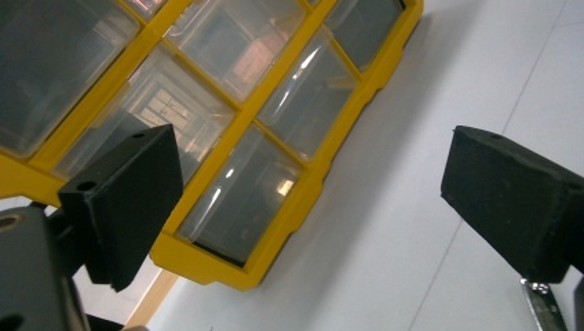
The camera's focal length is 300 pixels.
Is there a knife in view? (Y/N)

N

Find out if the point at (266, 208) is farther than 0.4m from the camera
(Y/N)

N

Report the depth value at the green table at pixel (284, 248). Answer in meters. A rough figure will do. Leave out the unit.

not in this picture

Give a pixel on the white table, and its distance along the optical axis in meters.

(427, 138), 0.27m

